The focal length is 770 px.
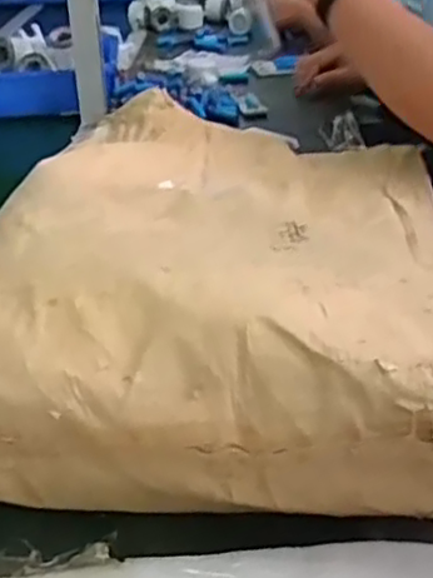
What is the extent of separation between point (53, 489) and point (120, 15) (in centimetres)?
163.3

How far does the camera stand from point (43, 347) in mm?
485

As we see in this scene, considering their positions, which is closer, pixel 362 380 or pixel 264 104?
pixel 362 380

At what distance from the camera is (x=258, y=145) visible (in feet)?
3.499

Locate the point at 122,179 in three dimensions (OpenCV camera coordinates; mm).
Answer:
(-104, -116, 858)

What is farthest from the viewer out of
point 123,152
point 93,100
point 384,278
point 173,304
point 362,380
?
point 93,100

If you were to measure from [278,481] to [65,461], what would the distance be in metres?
0.134

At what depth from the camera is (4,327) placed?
496 millimetres

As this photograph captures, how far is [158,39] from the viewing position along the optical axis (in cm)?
177.8

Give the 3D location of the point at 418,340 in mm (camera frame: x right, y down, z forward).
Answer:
(129, 34, 503)

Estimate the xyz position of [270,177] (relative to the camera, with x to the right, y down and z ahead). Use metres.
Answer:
(0.066, -0.135, 0.990)

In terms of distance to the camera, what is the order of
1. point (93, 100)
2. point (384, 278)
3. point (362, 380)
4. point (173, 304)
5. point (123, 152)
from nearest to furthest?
point (362, 380), point (173, 304), point (384, 278), point (123, 152), point (93, 100)

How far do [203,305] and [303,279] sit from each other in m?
0.086

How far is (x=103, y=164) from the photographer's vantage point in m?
0.890

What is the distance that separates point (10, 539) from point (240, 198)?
0.441 meters

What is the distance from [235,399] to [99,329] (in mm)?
100

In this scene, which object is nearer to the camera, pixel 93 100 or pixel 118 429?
pixel 118 429

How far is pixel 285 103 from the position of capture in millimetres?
1353

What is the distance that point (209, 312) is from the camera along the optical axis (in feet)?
1.578

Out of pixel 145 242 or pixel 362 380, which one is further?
pixel 145 242

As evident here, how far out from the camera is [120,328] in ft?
1.602

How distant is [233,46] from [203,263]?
1253mm

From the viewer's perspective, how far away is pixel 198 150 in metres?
1.002
